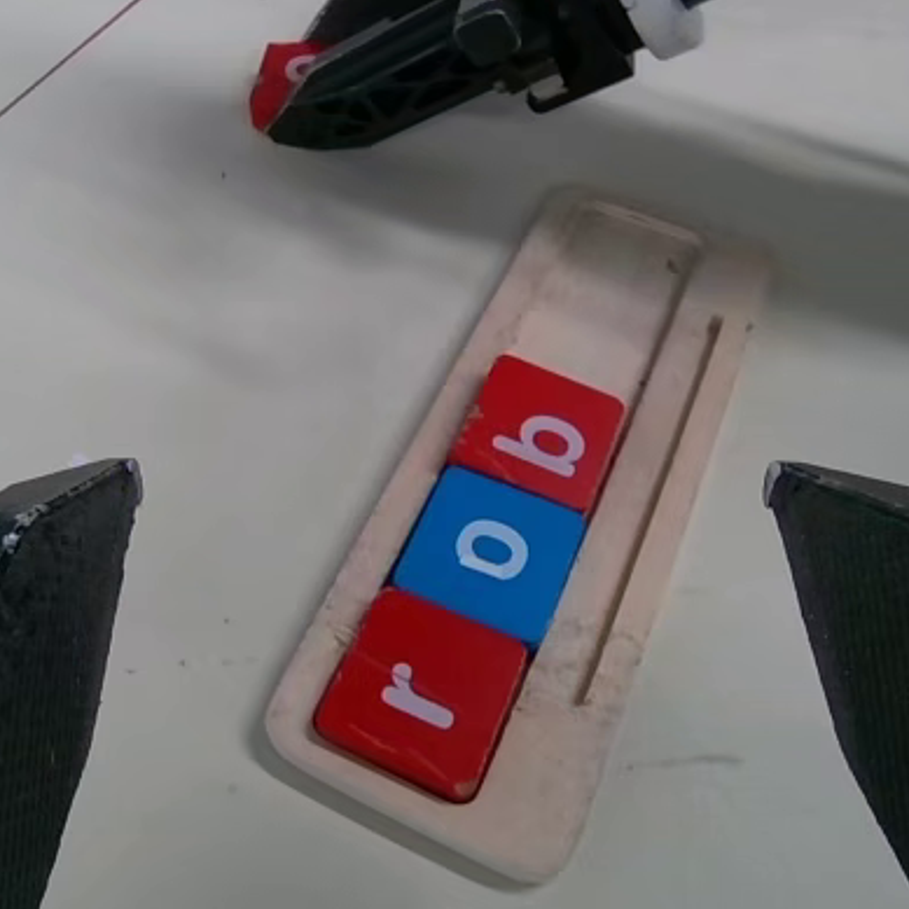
Query: With the blue block at <489, 552> in the right hand and the long pale wooden tray at <613, 295> in the left, each pinched across its width, which hand has the larger gap between its fingers, right arm or left arm?
Result: left arm
Query: If the left arm grips the long pale wooden tray at <613, 295> across its width and the right arm grips the red block at <421, 692> the same way, which arm's gripper is open wider, right arm or left arm?
Result: left arm
Query: Reading the image line by line, starting at the top like a page of text, which of the red block at <421, 692> or the blue block at <489, 552> comes earlier?
Result: the blue block
